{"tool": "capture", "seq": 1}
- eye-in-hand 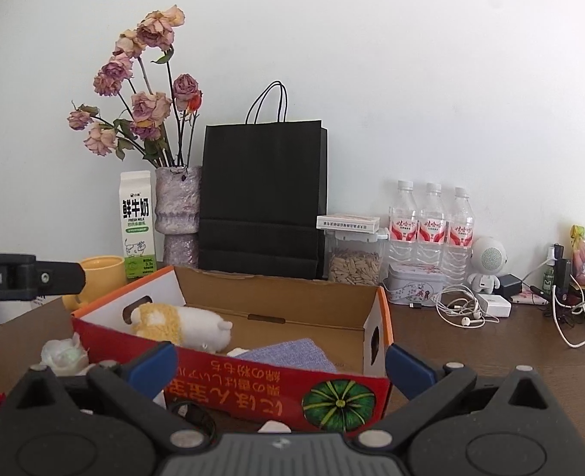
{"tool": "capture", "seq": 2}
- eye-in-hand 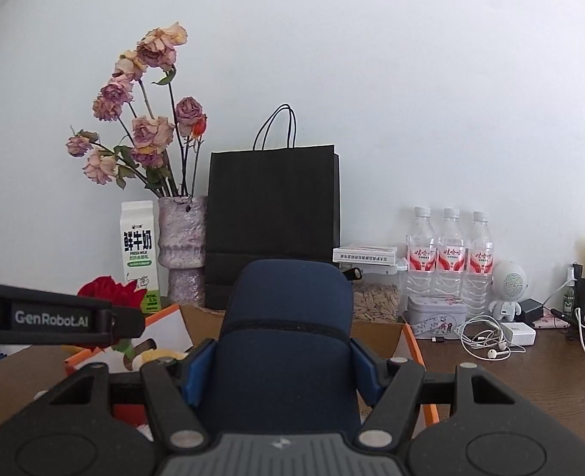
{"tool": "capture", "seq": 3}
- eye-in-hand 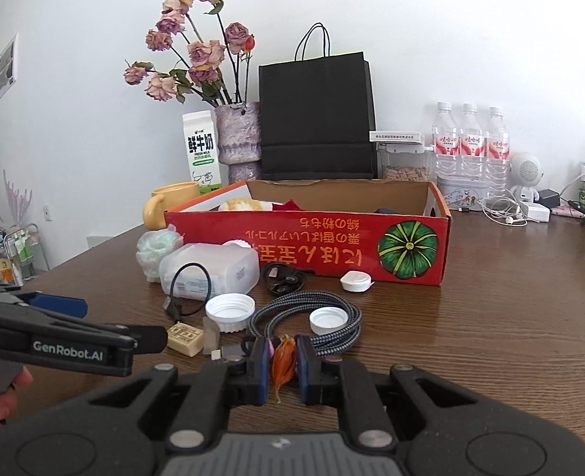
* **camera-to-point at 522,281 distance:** 0.290 m
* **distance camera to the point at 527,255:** 0.355 m
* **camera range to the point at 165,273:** 0.299 m
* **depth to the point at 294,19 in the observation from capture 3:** 0.692 m
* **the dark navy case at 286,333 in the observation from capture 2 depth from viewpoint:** 0.118 m
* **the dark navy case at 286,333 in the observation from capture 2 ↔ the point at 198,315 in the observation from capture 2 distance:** 0.359 m
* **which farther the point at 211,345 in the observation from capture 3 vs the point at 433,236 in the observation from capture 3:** the point at 433,236 in the observation from capture 3
